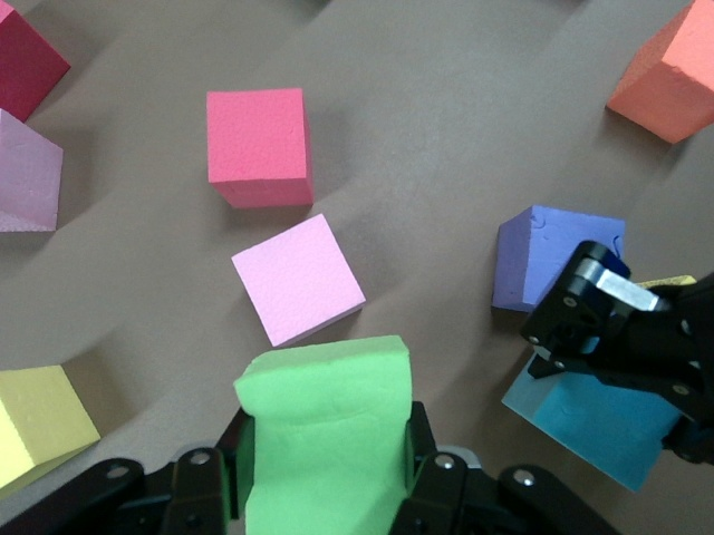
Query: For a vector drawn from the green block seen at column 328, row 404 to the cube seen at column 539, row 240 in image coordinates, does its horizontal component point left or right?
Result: Right
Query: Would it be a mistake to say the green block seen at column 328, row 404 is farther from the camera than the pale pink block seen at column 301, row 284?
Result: Yes
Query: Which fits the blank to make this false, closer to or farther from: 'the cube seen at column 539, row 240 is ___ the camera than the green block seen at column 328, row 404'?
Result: Closer to
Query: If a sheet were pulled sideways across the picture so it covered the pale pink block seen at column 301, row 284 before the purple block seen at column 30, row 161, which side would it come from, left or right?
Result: Right
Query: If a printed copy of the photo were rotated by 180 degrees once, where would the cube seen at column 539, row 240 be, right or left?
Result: Left
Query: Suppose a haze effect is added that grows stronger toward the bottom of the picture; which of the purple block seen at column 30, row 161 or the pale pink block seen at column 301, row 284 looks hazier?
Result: The pale pink block
